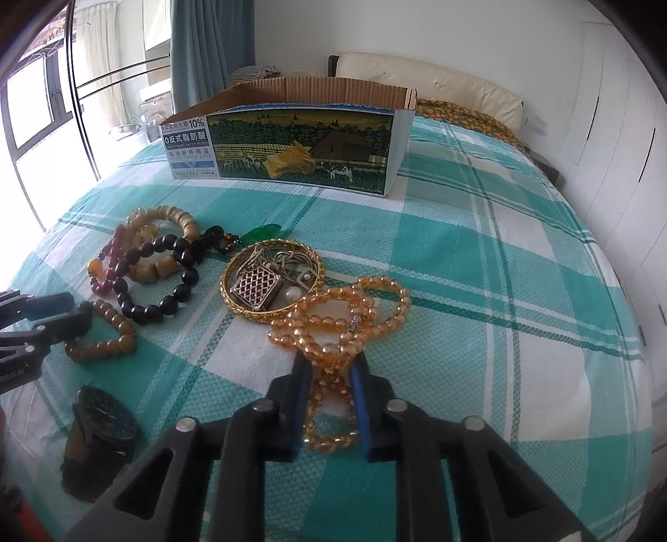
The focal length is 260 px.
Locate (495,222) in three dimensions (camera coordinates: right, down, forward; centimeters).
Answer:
(17.0, -6.8, 21.5)

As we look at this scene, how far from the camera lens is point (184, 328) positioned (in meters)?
0.137

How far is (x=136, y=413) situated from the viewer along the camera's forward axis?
0.099m

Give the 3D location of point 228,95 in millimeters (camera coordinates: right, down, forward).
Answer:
(-165, -318, 309)

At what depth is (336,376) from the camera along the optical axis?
4.42 inches

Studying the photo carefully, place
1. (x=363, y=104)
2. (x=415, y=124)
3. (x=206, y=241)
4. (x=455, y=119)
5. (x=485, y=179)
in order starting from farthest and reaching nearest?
1. (x=455, y=119)
2. (x=415, y=124)
3. (x=363, y=104)
4. (x=485, y=179)
5. (x=206, y=241)

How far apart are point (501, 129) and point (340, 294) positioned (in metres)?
2.290

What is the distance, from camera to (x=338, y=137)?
0.192 m

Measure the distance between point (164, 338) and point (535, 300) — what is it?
26.4cm

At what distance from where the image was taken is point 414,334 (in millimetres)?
138

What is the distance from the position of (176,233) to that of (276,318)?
137 millimetres

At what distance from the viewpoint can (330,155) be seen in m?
0.208

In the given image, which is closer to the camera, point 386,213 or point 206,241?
point 206,241

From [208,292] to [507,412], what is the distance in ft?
0.643

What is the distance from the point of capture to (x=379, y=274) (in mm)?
165

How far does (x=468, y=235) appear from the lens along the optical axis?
7.76 inches

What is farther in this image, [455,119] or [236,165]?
[455,119]
